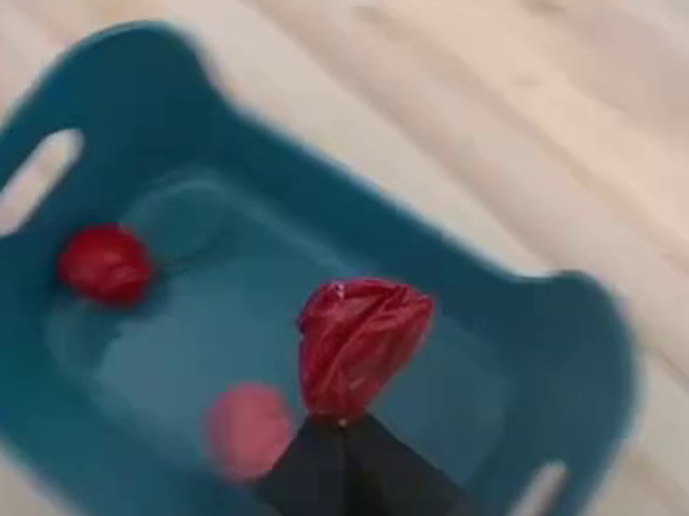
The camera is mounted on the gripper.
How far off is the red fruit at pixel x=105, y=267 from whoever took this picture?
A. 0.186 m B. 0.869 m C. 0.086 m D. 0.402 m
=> A
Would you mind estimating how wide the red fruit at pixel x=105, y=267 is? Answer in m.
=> 0.026 m.
